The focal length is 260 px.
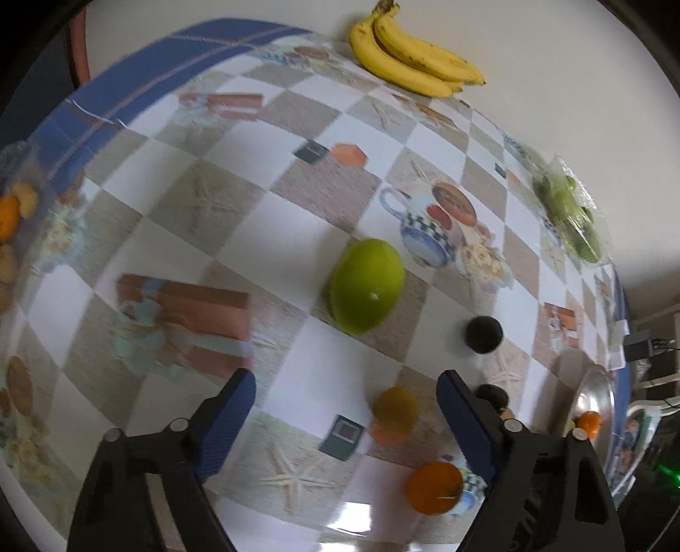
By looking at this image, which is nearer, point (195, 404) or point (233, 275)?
point (195, 404)

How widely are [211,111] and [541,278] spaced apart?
0.379 m

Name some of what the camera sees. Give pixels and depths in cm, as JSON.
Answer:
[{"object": "green mango", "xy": [368, 285], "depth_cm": 13.1}]

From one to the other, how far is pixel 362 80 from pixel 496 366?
1.144ft

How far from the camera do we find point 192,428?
0.210 ft

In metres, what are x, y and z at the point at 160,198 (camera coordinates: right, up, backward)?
(-0.129, 0.071, -0.140)

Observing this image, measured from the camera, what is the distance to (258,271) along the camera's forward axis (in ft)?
0.489

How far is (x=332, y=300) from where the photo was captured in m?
0.139

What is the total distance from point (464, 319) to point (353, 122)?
7.97 inches

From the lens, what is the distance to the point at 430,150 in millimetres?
227

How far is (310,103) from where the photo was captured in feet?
0.658

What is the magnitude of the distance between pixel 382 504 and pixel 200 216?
22.1 centimetres

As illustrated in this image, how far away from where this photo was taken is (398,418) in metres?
0.130

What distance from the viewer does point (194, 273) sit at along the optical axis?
0.449 ft

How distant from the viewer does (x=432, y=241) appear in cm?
19.3

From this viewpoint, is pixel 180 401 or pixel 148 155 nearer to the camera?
pixel 180 401

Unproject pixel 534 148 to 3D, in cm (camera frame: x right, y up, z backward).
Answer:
(34.9, 27.8, -32.5)

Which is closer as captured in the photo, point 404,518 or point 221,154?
point 404,518
